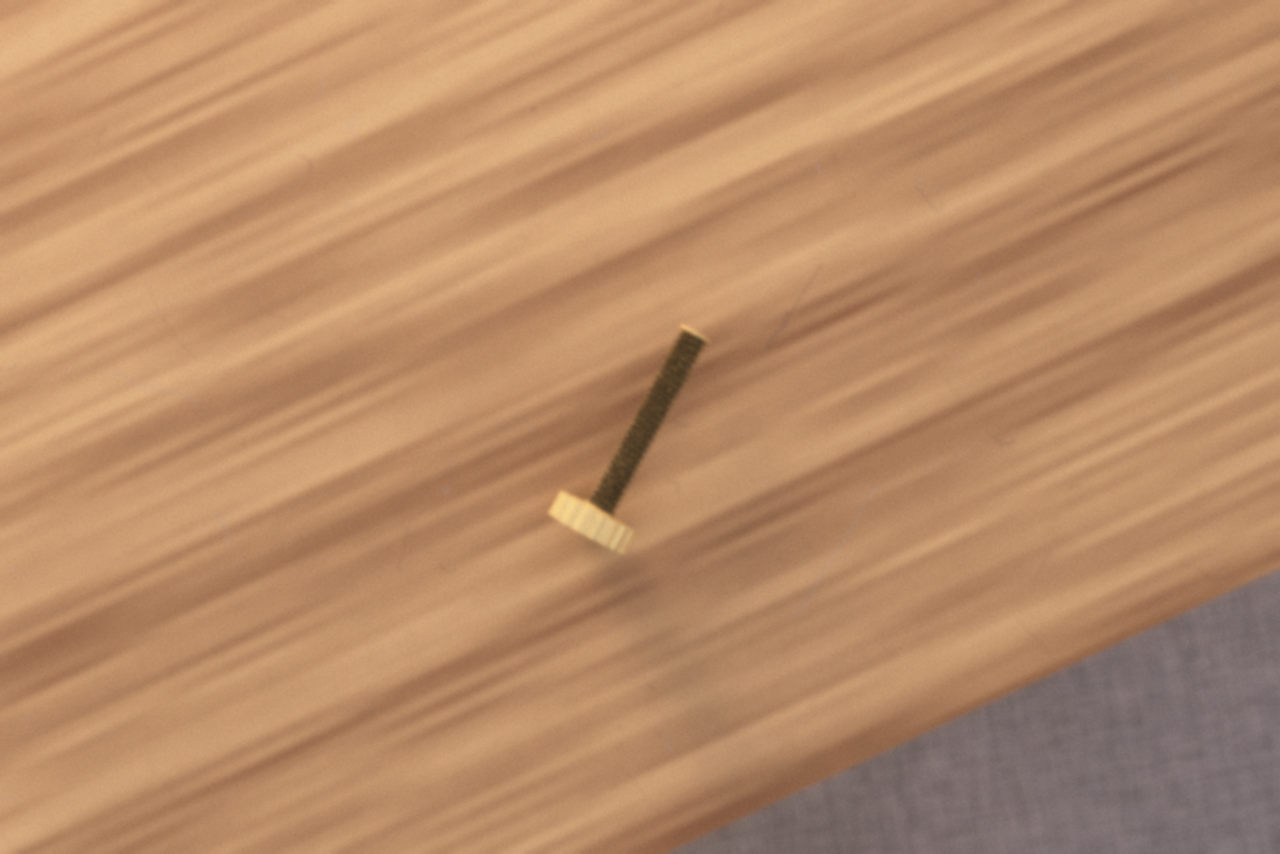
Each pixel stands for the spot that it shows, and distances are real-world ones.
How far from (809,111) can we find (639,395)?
1.83 inches

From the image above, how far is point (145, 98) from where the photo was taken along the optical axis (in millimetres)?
284

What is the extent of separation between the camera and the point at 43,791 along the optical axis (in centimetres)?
28.3

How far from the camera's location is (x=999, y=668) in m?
0.28

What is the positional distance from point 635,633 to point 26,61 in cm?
11.8

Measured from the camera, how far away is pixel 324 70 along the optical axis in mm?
284

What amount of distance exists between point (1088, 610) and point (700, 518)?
0.06 m

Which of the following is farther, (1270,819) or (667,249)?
(1270,819)

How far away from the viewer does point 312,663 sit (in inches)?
11.16

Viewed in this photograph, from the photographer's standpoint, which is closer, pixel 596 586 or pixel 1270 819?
pixel 596 586

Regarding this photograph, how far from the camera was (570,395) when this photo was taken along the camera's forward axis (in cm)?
28.4

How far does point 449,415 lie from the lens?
28.4 cm

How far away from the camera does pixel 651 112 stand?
284 millimetres

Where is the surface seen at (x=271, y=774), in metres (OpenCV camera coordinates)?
(-0.052, 0.049, 0.283)

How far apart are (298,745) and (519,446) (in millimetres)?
52

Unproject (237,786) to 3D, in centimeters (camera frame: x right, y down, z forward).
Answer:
(-5.6, 5.0, 28.3)
